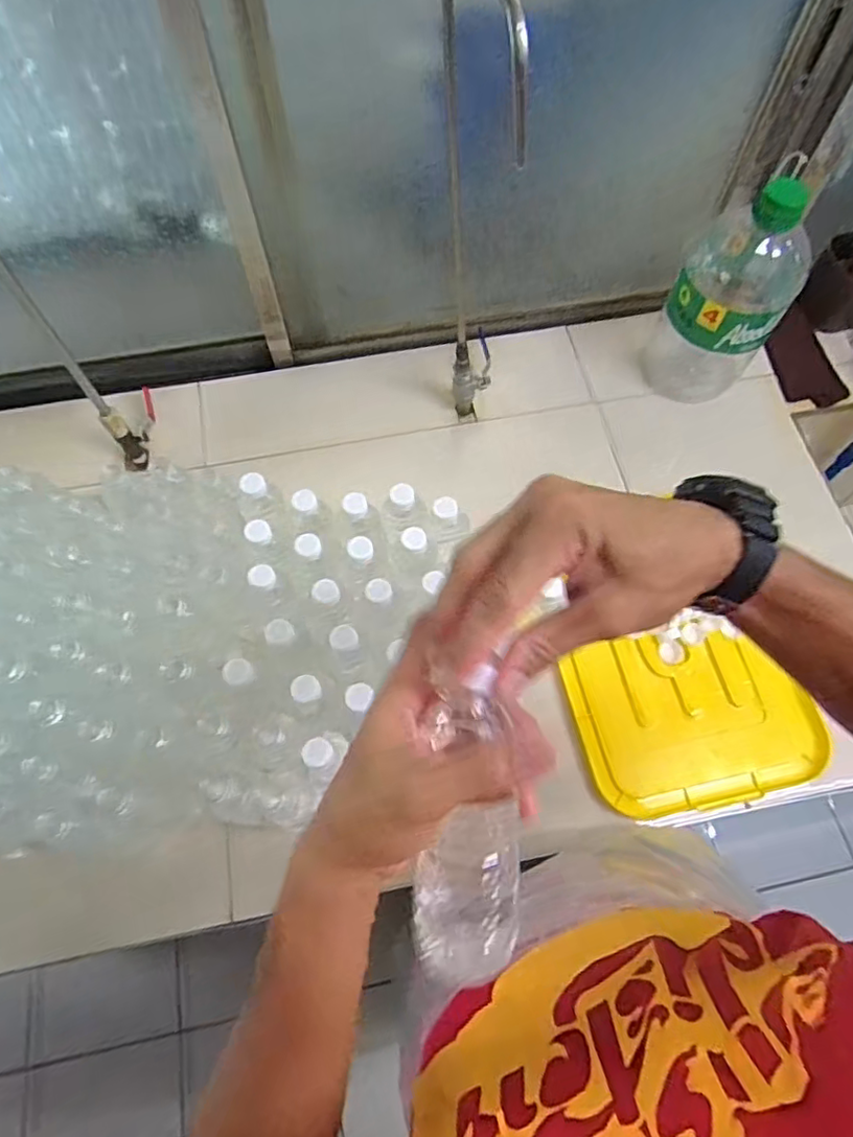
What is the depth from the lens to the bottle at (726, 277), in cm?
86.8
